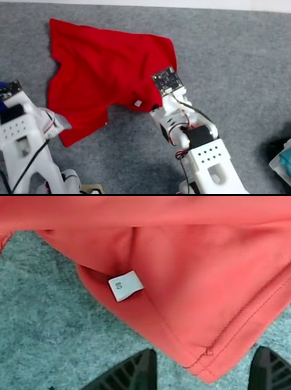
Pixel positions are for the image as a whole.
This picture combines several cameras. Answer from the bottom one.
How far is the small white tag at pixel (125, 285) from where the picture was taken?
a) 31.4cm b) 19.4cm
b
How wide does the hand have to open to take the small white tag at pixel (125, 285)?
1.5cm
